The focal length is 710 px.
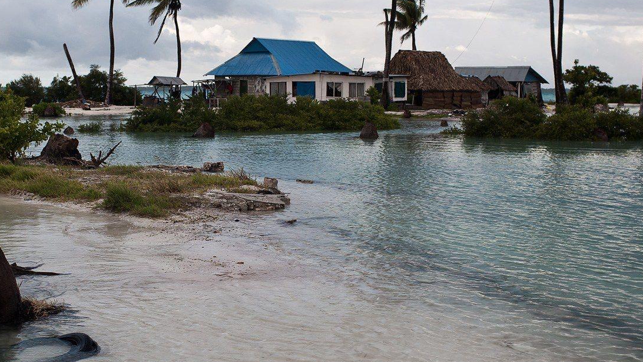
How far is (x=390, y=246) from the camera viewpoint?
10.3 metres

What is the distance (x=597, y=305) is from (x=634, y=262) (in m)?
2.45

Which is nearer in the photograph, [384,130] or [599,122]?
[599,122]

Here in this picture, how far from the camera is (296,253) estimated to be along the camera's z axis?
9.44 metres

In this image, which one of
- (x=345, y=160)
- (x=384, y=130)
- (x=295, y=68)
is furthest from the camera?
(x=295, y=68)

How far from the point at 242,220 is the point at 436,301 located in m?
4.93

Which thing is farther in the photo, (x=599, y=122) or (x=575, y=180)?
(x=599, y=122)

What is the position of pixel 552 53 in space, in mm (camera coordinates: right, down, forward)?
(14657, -8228, 47220)

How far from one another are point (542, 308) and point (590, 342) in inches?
38.5

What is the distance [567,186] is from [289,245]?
9.95m

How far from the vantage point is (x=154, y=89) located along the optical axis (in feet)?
190

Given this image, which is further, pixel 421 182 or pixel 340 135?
pixel 340 135

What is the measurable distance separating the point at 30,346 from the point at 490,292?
4875 millimetres

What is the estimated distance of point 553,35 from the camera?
156 feet

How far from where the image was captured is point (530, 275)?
8.98 meters

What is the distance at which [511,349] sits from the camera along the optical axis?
6180mm

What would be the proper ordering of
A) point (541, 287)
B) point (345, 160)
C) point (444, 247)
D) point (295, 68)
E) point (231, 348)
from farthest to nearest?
point (295, 68) > point (345, 160) > point (444, 247) > point (541, 287) > point (231, 348)

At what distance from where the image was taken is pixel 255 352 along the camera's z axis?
5624 millimetres

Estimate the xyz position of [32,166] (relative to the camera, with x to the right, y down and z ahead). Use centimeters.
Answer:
(-691, -33, 1624)

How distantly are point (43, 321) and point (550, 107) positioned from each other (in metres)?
61.1

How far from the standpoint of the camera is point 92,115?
159ft

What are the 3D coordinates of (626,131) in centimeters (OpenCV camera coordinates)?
(1330, -223, 3311)

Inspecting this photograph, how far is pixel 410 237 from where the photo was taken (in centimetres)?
1114
